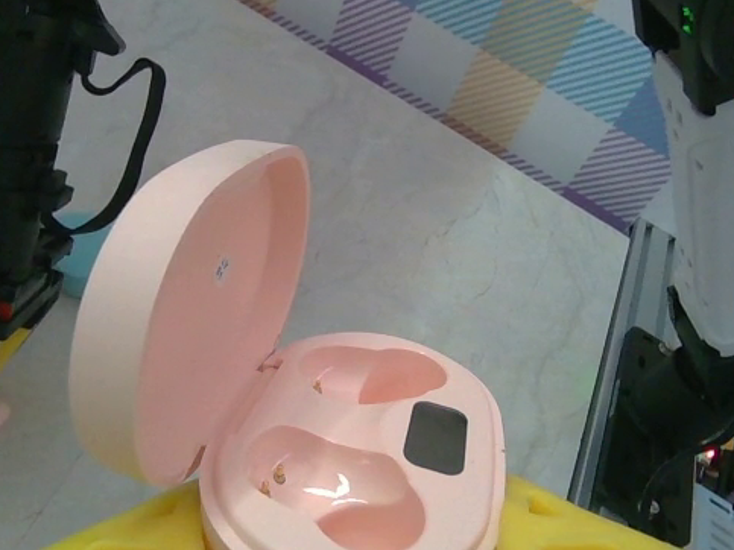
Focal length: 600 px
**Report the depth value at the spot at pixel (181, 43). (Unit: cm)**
Maybe 62.6 cm.

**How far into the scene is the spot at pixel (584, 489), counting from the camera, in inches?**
The depth is 16.1 in.

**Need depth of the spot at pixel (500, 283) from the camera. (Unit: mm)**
Estimated at 540 mm.

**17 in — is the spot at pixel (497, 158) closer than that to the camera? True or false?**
false

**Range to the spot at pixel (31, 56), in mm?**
208 mm, roughly.

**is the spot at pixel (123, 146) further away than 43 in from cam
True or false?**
false

